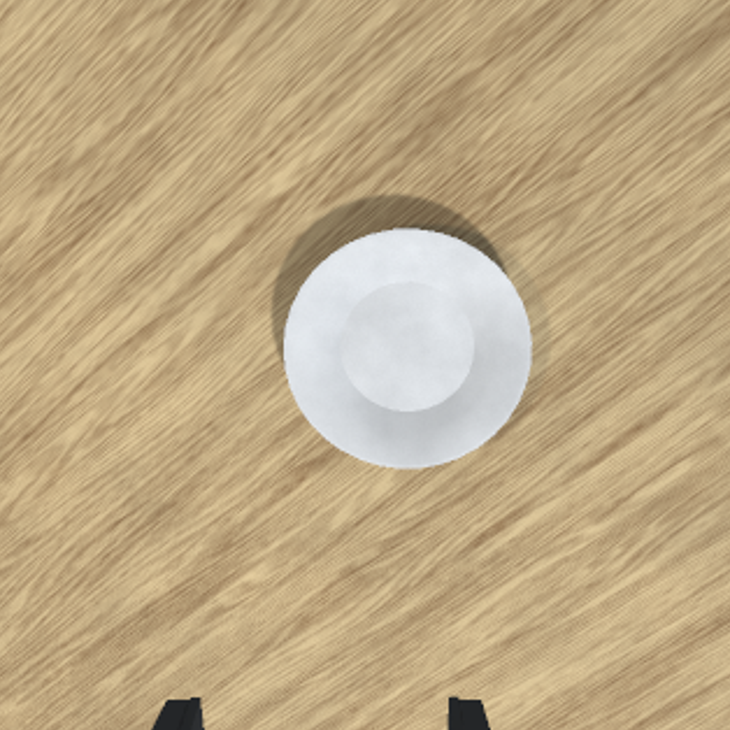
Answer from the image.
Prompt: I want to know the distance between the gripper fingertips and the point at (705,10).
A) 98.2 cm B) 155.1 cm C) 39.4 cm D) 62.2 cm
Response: C

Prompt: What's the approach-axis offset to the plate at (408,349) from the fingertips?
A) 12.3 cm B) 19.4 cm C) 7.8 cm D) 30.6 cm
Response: D

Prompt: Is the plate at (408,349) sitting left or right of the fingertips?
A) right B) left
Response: A

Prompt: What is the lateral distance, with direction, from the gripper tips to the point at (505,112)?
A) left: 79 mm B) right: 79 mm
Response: B

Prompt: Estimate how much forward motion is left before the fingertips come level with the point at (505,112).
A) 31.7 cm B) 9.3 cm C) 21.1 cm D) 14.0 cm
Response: A

